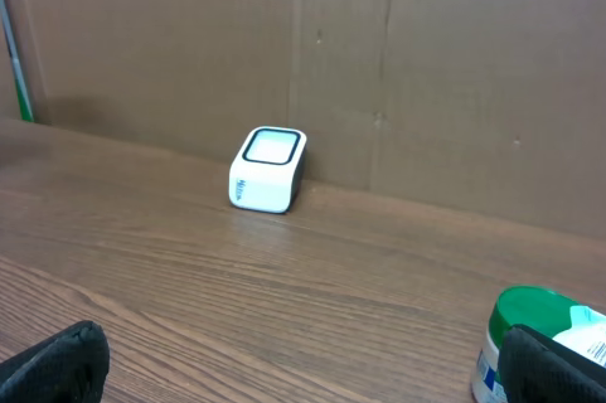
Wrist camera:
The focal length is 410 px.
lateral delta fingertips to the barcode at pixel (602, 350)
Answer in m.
right 0.158m
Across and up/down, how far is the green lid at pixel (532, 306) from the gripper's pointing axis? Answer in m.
right 0.153m, down 0.115m
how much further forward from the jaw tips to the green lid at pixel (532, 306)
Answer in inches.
5.9in
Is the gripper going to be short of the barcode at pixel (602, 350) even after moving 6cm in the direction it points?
yes
